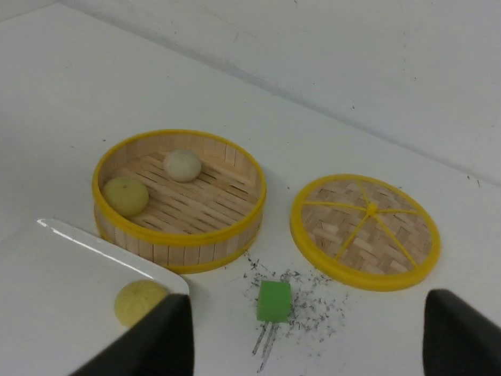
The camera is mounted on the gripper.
| object width the basket at (192,231) | 8.9 inches |
| the green cube span across | 1.5 inches |
| the green cube observed depth | 22.3 inches |
